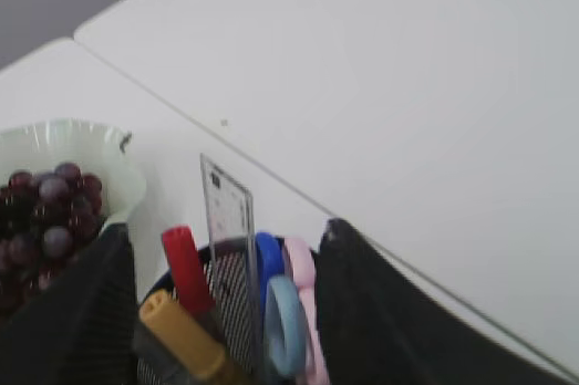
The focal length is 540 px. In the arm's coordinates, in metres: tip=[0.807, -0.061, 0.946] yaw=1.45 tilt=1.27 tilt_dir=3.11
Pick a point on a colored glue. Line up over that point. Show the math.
Colored glue: at (287, 326)
Spot straight below the gripper: (280, 358)
Offset right in the image ≈ 0.004 m
Offset up in the image ≈ 0.007 m
Image right, in the arm's axes = (cos(yaw), sin(yaw)) = (cos(1.45), sin(1.45)) = (0.121, 0.993)
Image up, in the arm's axes = (-sin(yaw), cos(yaw)) = (-0.993, 0.121)
Move = offset right × image right + offset up × image up = 0.004 × (0.121, 0.993) + 0.007 × (-0.993, 0.121) = (-0.006, 0.005) m
Goal = tip + move = (0.807, -0.061) + (-0.006, 0.005) = (0.801, -0.056) m
Distance to move = √((-0.006)² + 0.005²) = 0.008 m
Lined up before moving (within 0.02 m)? 0.008 < 0.02, so yes
